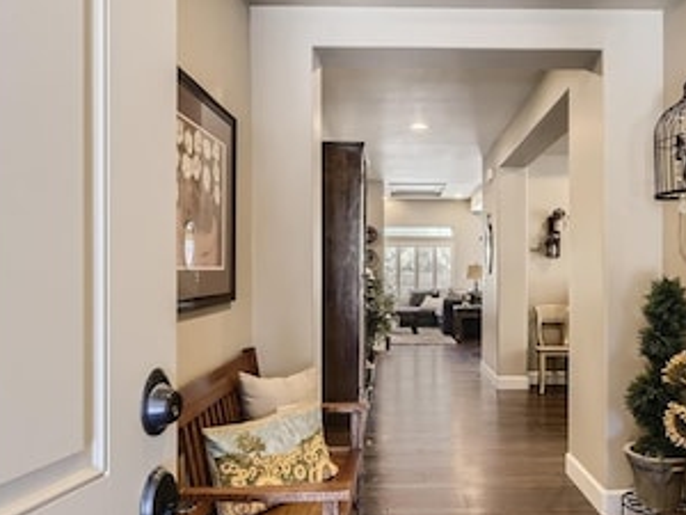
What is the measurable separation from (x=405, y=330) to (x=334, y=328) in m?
8.83

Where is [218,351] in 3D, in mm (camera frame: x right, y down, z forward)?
(-496, 388, 2716)

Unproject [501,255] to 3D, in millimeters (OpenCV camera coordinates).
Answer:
(1785, -23, 6931)

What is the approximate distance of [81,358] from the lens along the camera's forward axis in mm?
733

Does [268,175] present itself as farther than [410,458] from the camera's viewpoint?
No

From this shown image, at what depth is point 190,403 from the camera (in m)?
2.18

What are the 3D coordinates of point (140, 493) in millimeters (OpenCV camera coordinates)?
(-251, 300, 848)

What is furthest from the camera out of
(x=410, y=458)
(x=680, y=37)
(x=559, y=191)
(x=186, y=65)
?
(x=559, y=191)

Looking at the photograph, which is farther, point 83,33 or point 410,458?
point 410,458

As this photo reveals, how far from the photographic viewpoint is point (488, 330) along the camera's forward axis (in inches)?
299

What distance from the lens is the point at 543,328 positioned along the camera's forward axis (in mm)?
6697

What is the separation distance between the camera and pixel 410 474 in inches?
158

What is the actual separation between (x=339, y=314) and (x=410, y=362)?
462 centimetres

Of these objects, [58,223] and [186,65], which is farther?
[186,65]

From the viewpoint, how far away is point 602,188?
125 inches

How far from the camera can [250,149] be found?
3.24 meters

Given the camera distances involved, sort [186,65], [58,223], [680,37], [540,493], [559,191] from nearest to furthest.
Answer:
[58,223], [186,65], [680,37], [540,493], [559,191]

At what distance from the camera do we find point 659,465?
268 centimetres

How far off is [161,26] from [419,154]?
7139 millimetres

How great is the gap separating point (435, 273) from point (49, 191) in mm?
13138

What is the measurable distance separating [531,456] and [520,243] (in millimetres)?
3098

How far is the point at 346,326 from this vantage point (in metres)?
4.30

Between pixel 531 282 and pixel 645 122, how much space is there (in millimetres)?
4013
